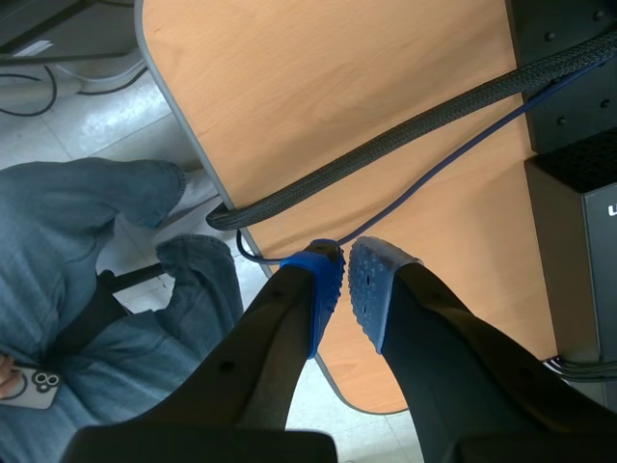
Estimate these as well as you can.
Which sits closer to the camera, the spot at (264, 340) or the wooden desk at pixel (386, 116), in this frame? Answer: The spot at (264, 340), it seems.
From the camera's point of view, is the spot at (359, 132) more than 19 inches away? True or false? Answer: False.
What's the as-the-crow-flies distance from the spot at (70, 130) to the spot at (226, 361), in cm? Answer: About 120.6 centimeters apart.
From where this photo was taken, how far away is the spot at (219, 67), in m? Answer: Approximately 0.274 meters.
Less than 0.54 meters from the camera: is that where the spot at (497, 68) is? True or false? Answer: True.
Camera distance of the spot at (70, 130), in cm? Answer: The depth is 103.3 centimeters.
